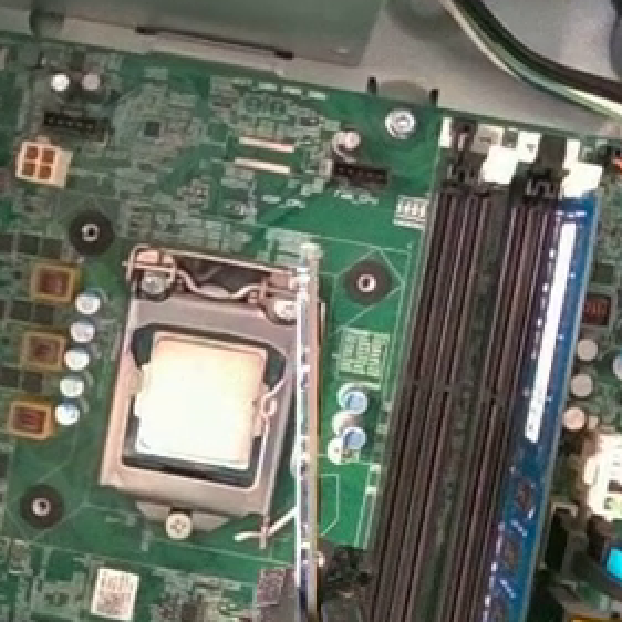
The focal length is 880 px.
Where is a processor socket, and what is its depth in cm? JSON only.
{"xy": [200, 415], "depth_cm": 23.3}
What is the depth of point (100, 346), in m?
0.238
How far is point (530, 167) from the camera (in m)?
0.229
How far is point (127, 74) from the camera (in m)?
0.240
